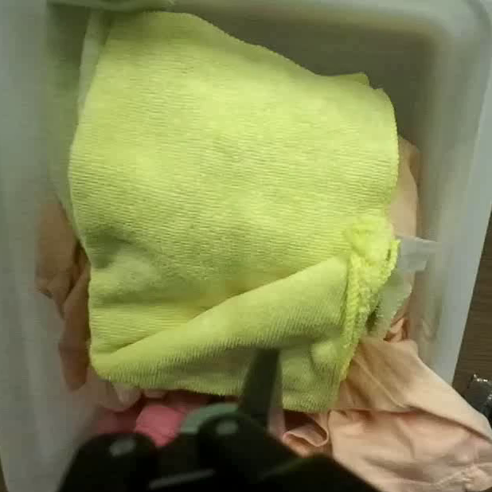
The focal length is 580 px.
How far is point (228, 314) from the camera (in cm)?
30.3
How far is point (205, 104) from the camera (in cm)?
28.9
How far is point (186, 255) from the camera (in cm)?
30.0
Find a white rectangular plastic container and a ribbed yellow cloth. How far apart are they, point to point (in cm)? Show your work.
White rectangular plastic container: pixel (439, 48), depth ≈ 33.3 cm
Ribbed yellow cloth: pixel (233, 158), depth ≈ 28.8 cm
Offset across the image ≈ 13.2 cm
Depth offset = 33.3 − 28.8 = 4.5 cm
Total distance = √(offset across the image² + depth offset²) = √(13.2² + 4.5²) = 13.9 cm
